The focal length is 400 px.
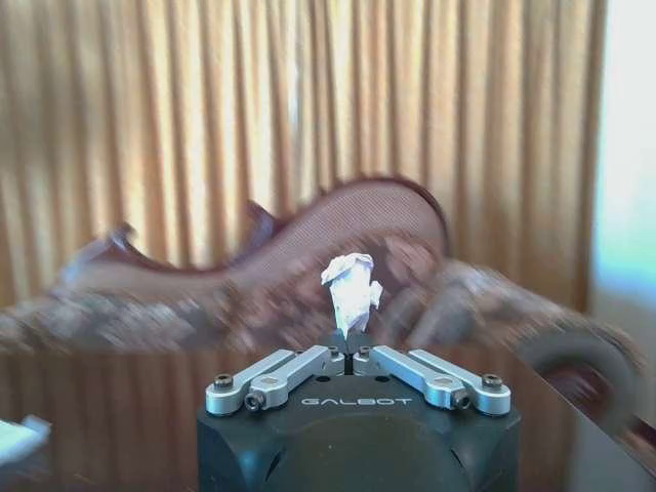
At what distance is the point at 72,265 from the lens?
1.702 m

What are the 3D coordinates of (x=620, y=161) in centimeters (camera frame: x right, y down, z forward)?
(124.8, -36.8, 167.1)

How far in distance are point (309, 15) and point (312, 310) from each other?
1.597 metres

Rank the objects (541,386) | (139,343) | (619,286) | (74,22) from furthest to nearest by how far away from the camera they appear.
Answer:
(74,22), (619,286), (139,343), (541,386)

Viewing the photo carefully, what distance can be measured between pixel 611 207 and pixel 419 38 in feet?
4.162

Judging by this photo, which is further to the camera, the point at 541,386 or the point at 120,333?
the point at 120,333

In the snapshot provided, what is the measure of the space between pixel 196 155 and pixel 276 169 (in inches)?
17.36

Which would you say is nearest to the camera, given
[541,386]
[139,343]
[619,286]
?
[541,386]

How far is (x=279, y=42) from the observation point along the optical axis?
2097 mm

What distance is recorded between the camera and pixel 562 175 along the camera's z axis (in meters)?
2.212

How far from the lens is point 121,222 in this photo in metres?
2.231

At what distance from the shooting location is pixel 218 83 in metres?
2.128

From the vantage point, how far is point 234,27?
2.091 meters

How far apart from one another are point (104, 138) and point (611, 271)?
2.595 meters

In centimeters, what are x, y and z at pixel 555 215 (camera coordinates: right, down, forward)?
(130.3, -18.7, 224.6)

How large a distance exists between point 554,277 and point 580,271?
0.142 meters

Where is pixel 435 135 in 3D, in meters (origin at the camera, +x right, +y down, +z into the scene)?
(0.611, -0.621, 2.197)

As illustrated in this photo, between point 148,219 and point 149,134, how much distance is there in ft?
1.521

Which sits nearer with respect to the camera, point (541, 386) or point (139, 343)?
point (541, 386)

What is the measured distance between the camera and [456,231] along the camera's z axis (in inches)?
88.75

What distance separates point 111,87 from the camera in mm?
2136

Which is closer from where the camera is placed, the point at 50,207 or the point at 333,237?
the point at 333,237

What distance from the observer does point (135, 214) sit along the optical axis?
2.220 metres
